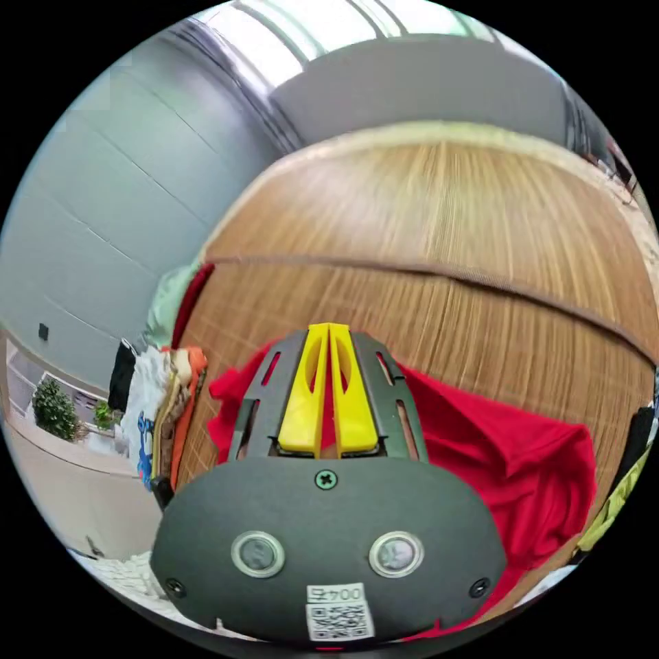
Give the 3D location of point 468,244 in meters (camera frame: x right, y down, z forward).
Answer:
(0.209, -0.141, 0.231)

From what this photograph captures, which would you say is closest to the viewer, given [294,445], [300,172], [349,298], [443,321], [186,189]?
[294,445]

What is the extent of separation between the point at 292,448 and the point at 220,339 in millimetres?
453

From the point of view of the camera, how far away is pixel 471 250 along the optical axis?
22.7 centimetres

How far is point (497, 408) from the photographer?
0.496 ft

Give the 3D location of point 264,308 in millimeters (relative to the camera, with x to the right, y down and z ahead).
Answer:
(-140, -57, 381)

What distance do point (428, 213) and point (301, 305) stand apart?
0.957 ft

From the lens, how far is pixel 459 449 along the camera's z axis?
156 millimetres

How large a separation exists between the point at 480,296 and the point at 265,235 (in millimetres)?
557

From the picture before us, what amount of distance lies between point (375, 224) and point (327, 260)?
0.389 ft

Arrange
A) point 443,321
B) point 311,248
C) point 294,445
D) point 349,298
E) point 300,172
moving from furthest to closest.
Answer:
point 300,172
point 311,248
point 349,298
point 443,321
point 294,445

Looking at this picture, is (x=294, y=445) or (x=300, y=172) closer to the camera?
(x=294, y=445)

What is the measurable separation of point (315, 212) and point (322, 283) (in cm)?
25.2

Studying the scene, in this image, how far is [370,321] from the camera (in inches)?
10.41

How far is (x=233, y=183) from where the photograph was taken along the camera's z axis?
126.1cm

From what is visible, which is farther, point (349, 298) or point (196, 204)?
point (196, 204)

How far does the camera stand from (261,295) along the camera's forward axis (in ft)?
1.318

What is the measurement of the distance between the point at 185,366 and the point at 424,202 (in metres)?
0.648

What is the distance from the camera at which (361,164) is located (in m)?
0.461

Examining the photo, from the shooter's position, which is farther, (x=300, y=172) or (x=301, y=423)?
(x=300, y=172)

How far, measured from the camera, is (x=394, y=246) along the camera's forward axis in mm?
290

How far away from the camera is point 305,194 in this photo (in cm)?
51.3

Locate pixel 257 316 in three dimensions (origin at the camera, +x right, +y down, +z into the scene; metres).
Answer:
(-0.156, -0.042, 0.383)
